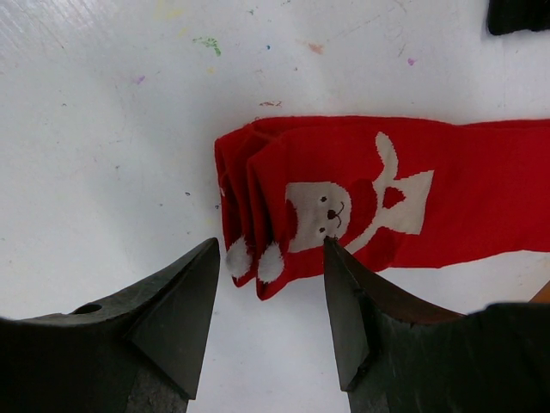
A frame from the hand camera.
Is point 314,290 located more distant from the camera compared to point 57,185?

yes

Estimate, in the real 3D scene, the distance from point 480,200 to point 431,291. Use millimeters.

The real-world distance between point 480,200 and point 431,291 is approximately 79 mm.

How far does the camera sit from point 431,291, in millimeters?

Relative to the camera, point 431,291 sits at a depth of 223 mm.

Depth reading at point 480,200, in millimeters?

In this image, the depth of point 480,200 is roughly 172 mm.

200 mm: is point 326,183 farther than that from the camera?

no

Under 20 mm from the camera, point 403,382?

no

